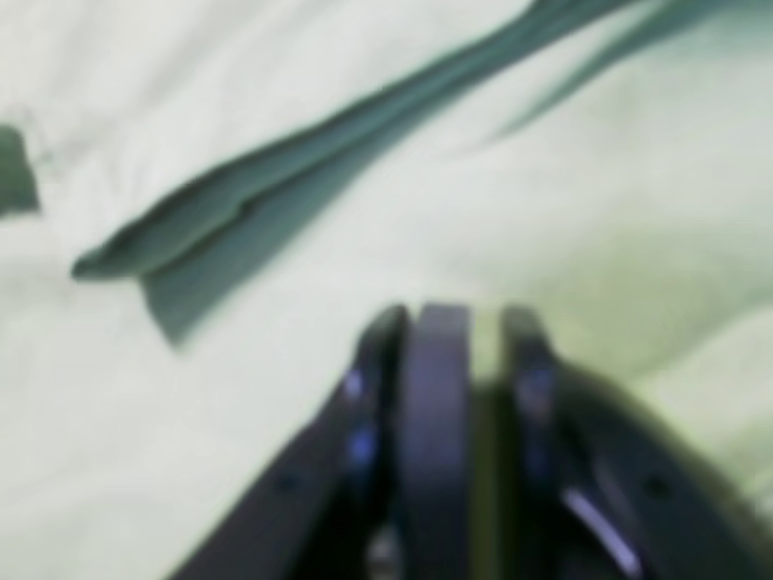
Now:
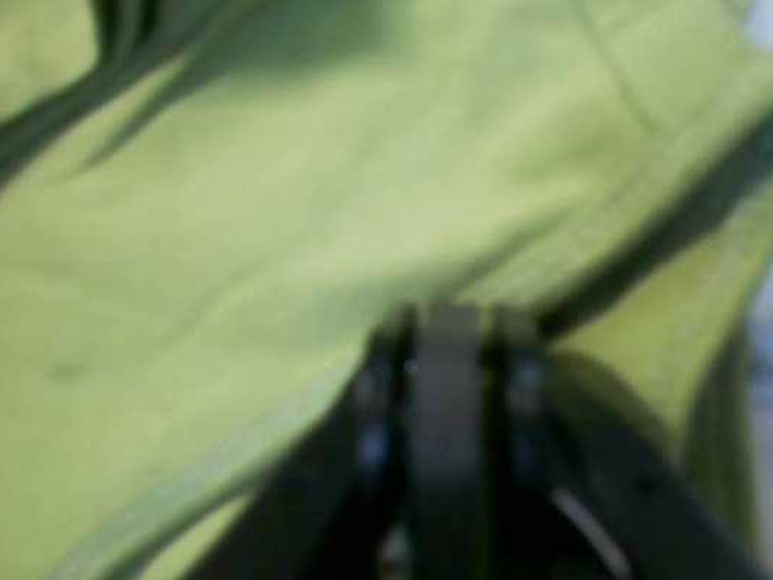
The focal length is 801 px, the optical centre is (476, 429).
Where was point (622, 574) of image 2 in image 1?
on the gripper
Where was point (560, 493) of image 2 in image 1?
on the gripper
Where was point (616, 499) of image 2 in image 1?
on the gripper
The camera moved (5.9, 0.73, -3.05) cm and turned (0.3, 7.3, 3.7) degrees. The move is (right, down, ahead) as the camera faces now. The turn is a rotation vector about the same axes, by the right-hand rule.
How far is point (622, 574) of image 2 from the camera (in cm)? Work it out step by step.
In image 1: it moves with the camera, so can't triangulate
Depth by eye ≈ 7.5 cm
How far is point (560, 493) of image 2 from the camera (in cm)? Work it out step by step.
In image 1: it moves with the camera, so can't triangulate
Depth by eye ≈ 8.8 cm
